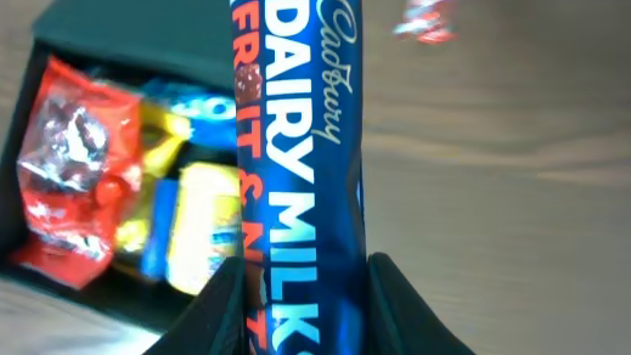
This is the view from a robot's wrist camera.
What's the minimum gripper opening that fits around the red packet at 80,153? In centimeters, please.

approx. 8.5 cm

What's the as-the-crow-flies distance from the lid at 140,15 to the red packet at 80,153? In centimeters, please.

approx. 11.2 cm

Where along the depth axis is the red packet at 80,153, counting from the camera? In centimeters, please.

approx. 28.3 cm

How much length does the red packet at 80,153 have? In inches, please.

approx. 5.5 in

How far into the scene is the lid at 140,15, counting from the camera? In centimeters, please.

approx. 29.7 cm

